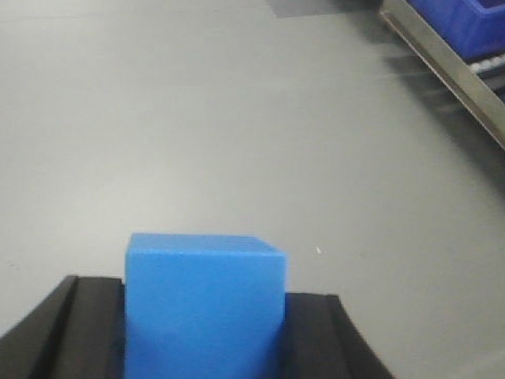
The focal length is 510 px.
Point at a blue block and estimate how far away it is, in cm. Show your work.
Position in the image: (205, 295)
Edge pixels: (127, 320), (281, 322)
Apparent span = √((281 − 127)² + (322 − 320)²) = 154 px
Real span ≈ 3.1 cm
Distance from the camera = focal length × real span / apparent span = 510 × 3.1 / 154 = 10.3 cm
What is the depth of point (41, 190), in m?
1.236
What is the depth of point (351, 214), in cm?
135.9
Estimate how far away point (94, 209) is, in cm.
126.1
